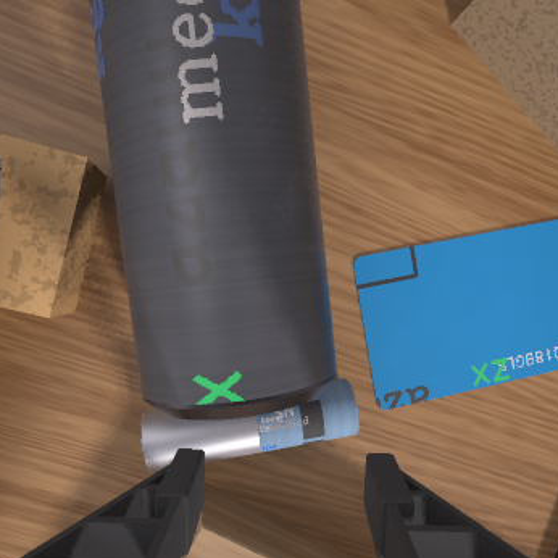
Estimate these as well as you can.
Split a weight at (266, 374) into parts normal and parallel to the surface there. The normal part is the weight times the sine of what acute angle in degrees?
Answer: 80
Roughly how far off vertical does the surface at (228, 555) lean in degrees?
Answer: 90
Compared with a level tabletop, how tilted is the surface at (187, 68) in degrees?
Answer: 11
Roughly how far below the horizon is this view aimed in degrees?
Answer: 82
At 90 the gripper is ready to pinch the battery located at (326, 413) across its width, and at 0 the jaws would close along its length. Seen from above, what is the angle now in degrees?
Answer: 9
